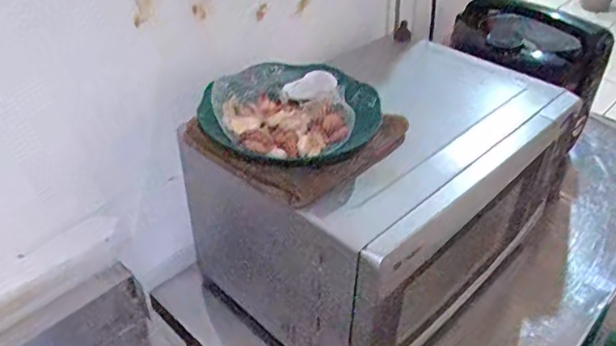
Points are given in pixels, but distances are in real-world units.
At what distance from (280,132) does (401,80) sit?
1.539 ft

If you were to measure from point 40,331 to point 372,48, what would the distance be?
2.391 feet

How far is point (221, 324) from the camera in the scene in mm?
852

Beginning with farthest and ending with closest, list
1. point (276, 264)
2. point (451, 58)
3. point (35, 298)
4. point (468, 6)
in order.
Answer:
point (468, 6) > point (451, 58) > point (35, 298) > point (276, 264)

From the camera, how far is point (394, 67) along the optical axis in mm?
1008

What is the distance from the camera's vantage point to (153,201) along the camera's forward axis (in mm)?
755

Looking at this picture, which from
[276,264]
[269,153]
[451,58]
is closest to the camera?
[269,153]

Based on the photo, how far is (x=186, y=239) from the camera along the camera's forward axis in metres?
0.78

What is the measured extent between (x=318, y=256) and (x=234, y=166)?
134 millimetres

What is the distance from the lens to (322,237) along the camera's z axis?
1.808 feet

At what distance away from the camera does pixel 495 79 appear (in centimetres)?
84.3

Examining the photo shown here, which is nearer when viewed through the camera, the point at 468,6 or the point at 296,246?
the point at 296,246

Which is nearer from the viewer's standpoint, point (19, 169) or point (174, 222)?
point (19, 169)

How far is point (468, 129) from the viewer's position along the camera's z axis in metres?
0.97

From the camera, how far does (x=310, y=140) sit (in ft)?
1.97

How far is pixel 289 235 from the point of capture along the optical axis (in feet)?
1.93

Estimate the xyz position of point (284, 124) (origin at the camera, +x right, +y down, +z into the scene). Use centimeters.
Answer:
(-2.8, -5.6, 62.0)

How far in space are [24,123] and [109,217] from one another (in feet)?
0.54

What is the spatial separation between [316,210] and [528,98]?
0.47 m

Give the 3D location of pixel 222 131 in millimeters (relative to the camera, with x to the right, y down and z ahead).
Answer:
(-95, -46, 593)

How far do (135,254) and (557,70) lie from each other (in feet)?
2.87

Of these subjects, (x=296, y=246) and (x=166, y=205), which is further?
(x=166, y=205)

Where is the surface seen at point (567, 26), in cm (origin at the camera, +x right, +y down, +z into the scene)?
(47.5, -26.9, 98.1)
